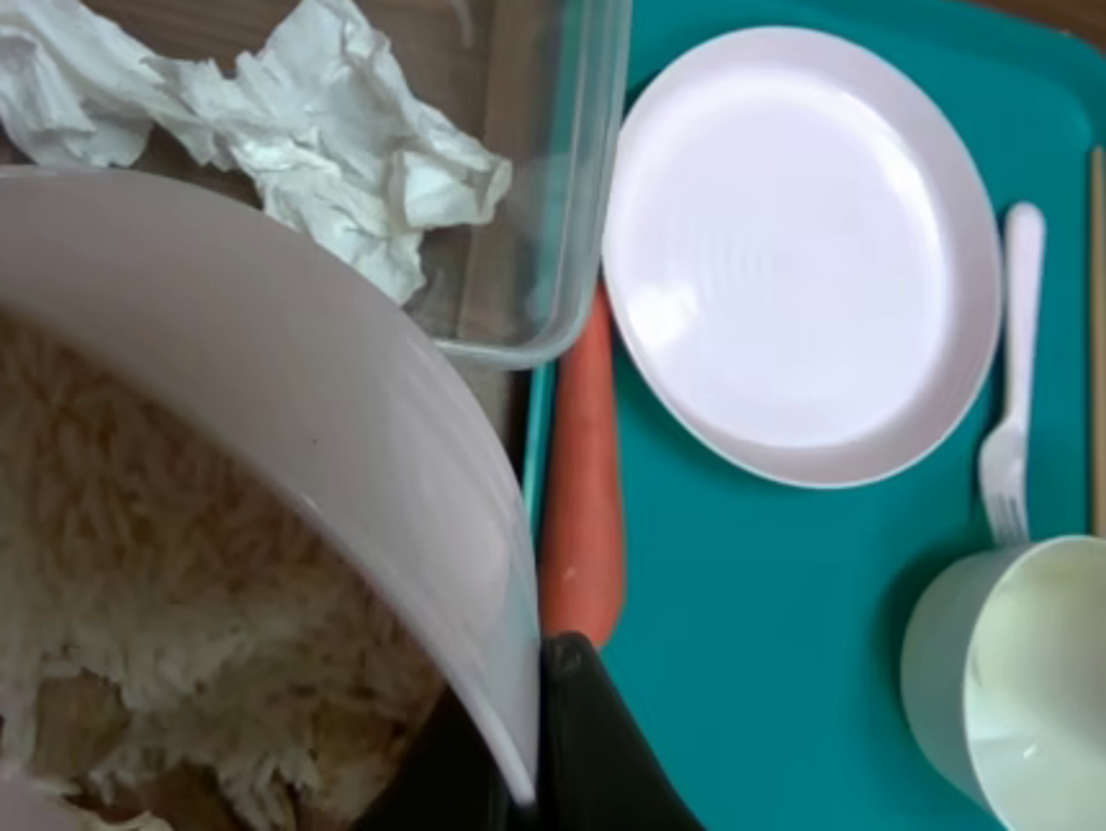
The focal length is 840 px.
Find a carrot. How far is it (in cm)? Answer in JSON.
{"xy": [585, 544], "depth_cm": 28.0}
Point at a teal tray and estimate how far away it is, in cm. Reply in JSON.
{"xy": [778, 575], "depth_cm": 33.3}
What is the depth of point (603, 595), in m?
0.28
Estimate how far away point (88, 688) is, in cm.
12.6
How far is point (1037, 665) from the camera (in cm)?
31.8
